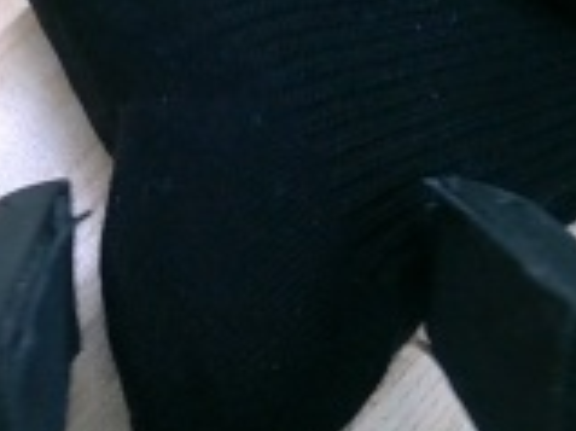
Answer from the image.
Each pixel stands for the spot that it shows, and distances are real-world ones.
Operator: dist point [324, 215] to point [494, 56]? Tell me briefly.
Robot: Around 4.5 cm.
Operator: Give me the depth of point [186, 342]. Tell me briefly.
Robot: Close to 8.4 cm.
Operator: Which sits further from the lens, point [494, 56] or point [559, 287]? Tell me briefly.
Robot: It would be point [494, 56].
